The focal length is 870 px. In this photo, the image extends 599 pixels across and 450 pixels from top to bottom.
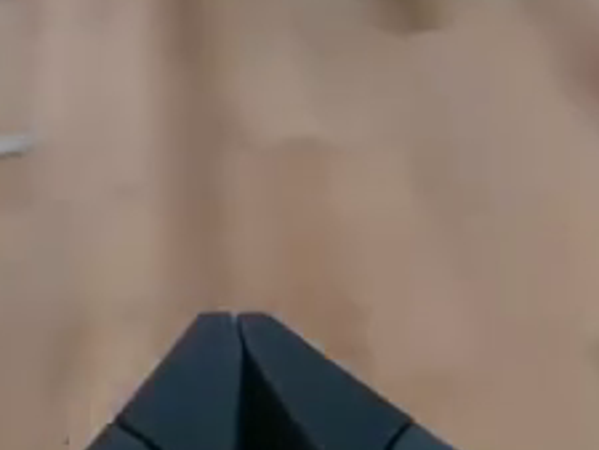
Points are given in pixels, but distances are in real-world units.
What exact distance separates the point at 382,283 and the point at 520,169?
102mm

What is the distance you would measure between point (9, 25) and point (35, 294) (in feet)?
0.84

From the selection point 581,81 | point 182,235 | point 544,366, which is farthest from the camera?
point 581,81

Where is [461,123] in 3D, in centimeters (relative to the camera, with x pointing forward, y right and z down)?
(47.1, 8.3, -5.3)

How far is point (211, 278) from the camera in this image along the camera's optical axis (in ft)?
1.31

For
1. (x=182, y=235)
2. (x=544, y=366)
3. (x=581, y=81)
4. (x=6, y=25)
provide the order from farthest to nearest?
(x=6, y=25)
(x=581, y=81)
(x=182, y=235)
(x=544, y=366)

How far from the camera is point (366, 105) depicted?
19.15 inches

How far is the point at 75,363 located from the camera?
367 millimetres

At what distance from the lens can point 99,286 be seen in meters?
0.40

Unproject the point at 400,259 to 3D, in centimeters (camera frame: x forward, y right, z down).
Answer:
(40.4, 4.4, 1.6)

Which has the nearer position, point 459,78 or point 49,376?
point 49,376

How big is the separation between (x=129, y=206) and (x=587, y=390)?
225mm

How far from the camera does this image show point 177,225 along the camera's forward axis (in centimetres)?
42.5

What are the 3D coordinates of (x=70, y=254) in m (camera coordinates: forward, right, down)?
(0.413, -0.113, 0.015)

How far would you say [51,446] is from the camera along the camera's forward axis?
13.31 inches

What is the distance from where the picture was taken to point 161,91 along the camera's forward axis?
0.51 metres

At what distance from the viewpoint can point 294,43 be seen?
0.53m

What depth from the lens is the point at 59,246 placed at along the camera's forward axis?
1.368 feet

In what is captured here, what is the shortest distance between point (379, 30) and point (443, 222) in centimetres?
16.8

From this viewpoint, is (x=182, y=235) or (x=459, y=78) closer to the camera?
(x=182, y=235)

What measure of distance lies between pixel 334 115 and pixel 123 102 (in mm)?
124

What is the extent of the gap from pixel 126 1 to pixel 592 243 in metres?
0.34

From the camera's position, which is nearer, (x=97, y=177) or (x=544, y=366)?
(x=544, y=366)
